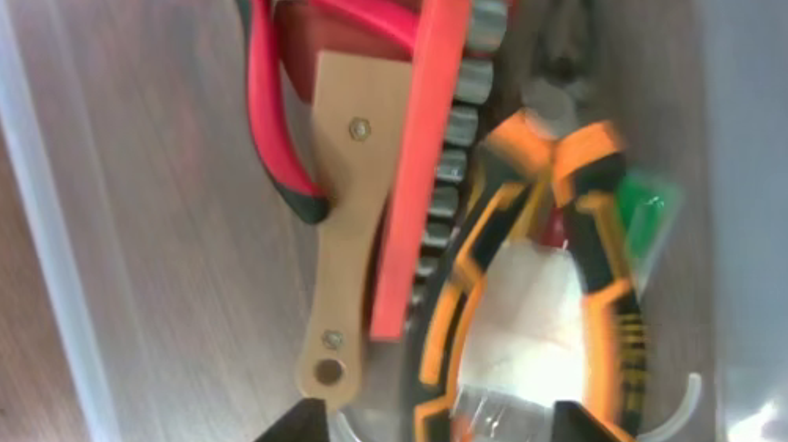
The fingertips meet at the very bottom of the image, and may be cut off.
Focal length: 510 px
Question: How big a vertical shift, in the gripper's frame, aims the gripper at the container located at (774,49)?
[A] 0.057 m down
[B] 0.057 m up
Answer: [B]

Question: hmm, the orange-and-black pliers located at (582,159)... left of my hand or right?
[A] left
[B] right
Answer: [B]

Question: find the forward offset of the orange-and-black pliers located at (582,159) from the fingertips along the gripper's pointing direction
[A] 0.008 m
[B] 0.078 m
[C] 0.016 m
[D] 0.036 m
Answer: [B]

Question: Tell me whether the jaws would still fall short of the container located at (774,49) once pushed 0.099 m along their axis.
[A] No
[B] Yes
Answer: [B]

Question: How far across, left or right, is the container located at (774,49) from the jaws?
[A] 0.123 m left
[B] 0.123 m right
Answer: [B]

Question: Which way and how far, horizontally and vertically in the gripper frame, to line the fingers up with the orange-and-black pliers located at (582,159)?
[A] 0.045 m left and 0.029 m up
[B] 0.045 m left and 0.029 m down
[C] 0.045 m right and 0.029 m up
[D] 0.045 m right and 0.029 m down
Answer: [C]

